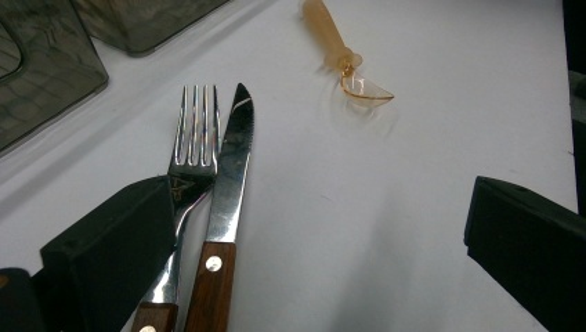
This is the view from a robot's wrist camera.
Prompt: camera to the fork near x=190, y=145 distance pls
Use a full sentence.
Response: Seen from the camera, the fork near x=190, y=145 lies at a depth of 155 mm.

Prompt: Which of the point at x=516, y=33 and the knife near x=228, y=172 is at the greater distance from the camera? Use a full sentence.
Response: Of the point at x=516, y=33 and the knife near x=228, y=172, the one with the larger depth is the point at x=516, y=33.

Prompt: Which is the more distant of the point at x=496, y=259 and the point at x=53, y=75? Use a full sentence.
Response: Of the point at x=496, y=259 and the point at x=53, y=75, the one farther from the camera is the point at x=53, y=75.

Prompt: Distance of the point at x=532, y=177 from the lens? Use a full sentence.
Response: The point at x=532, y=177 is at a depth of 163 mm.

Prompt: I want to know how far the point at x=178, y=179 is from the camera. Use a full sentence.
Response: The point at x=178, y=179 appears at a camera distance of 141 mm.

